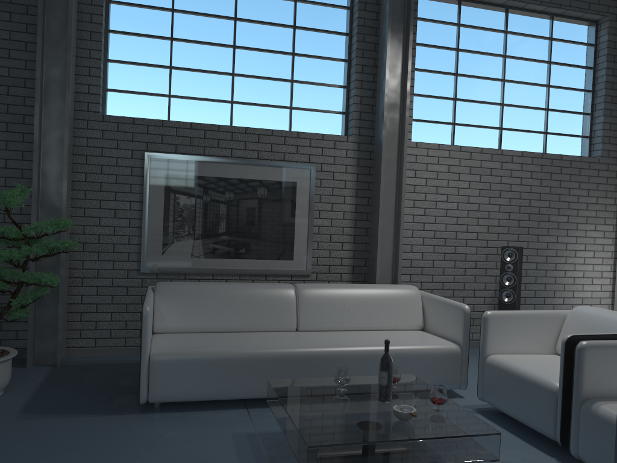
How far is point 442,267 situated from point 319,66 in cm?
227

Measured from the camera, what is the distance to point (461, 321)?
379 cm

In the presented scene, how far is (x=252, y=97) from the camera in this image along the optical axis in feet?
16.1

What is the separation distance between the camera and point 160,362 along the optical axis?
3239mm

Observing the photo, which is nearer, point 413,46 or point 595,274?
point 413,46

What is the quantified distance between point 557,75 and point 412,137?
1.84 metres

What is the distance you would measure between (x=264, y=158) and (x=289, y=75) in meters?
0.86

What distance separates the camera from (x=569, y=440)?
9.03 feet

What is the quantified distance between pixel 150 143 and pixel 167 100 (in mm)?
468

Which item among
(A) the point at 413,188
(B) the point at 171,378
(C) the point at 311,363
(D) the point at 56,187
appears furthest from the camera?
(A) the point at 413,188

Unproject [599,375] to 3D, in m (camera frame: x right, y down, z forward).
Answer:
(1.48, 0.73, 2.72)

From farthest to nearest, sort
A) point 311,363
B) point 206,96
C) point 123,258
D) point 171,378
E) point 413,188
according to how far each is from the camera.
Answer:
point 413,188 > point 206,96 > point 123,258 > point 311,363 > point 171,378

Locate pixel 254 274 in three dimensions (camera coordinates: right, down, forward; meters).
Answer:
(-0.48, 0.38, 4.75)

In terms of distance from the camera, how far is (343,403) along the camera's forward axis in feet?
8.87

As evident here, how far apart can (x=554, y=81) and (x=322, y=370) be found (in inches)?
166

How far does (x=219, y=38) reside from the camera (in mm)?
4815

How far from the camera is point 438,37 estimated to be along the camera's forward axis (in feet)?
17.6

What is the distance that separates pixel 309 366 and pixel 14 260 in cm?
189

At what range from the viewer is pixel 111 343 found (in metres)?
4.48

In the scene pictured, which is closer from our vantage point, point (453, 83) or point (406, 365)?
point (406, 365)

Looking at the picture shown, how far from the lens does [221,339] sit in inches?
143

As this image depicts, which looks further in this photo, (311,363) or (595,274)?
(595,274)

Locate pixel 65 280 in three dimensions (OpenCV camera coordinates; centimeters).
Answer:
(-190, 38, 418)
